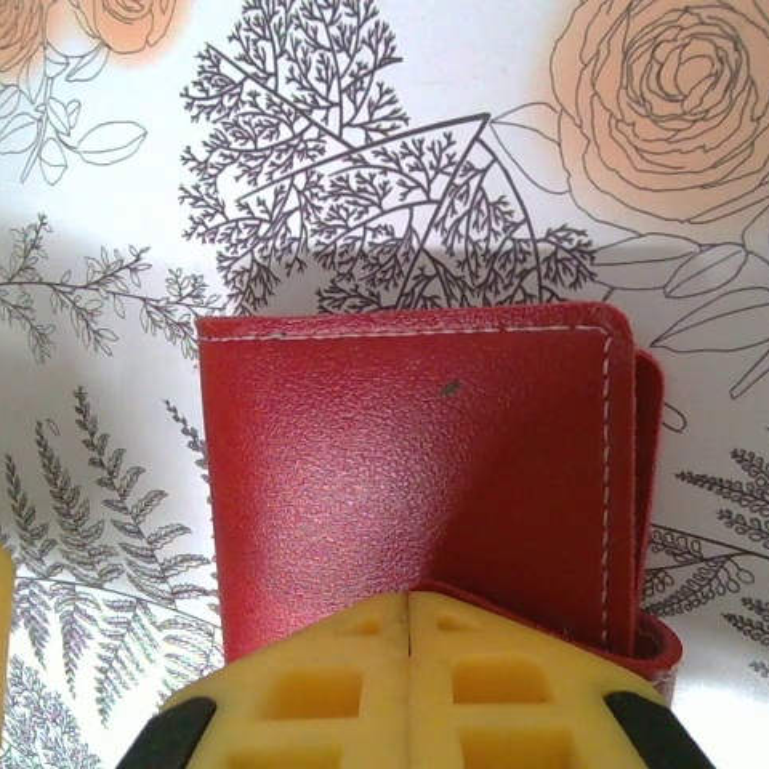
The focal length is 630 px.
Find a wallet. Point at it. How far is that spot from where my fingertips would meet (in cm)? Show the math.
Where the fingertips would meet: at (408, 622), depth ≈ 9.3 cm
Wallet: at (457, 452), depth ≈ 9.1 cm
Forward = object depth − fingertip depth = 9.1 − 9.3 = -0.2 cm
Right of the fingertips ≈ 0.7 cm
Down from the fingertips ≈ -2.6 cm
Distance = √(forward² + right² + down²) = √((-0.2)² + 0.7² + (-2.6)²) = 2.7 cm
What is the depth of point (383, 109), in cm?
10.2
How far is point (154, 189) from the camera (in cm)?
12.6
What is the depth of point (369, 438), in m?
0.095
